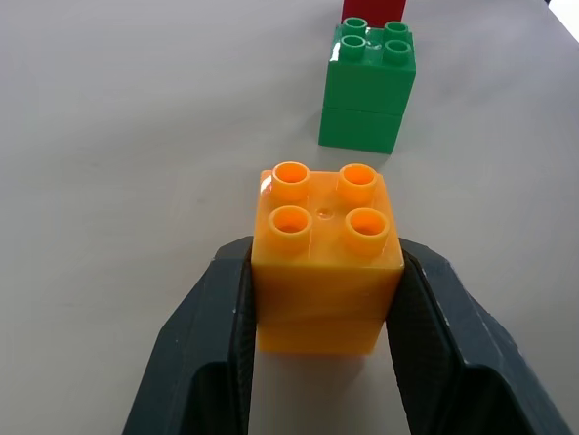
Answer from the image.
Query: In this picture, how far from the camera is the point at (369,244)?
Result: ~7.6cm
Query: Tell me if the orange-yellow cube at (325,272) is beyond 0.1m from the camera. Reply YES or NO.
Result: NO
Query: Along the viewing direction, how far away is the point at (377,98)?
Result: ~14.4cm
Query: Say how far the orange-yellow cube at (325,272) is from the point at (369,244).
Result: ~1.0cm
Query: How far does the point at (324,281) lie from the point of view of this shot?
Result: ~8.0cm
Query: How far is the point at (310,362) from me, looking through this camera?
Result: ~9.1cm
